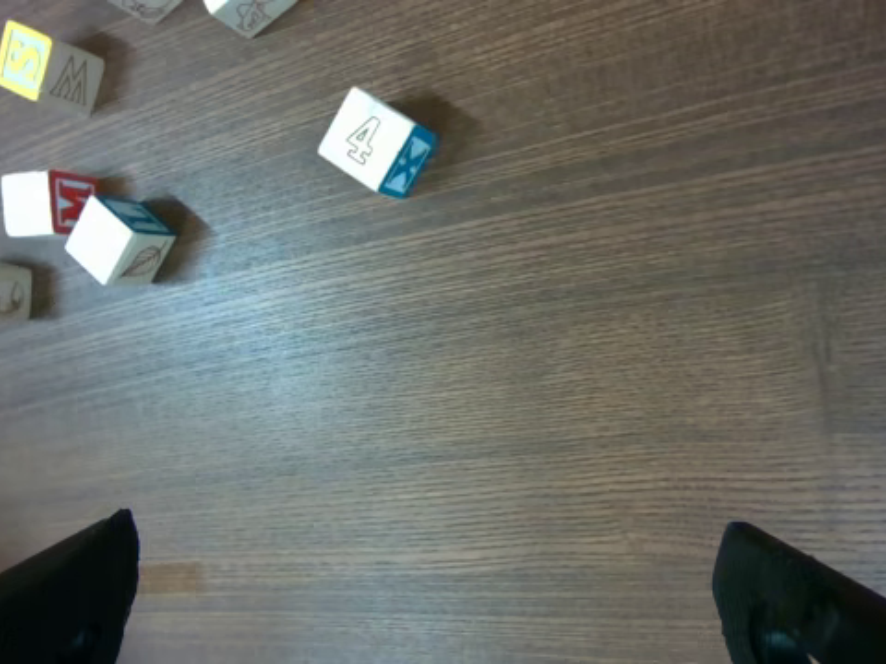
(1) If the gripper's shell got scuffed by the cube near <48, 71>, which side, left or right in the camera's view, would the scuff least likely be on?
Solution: right
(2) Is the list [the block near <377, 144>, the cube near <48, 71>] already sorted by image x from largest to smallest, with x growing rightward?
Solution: yes
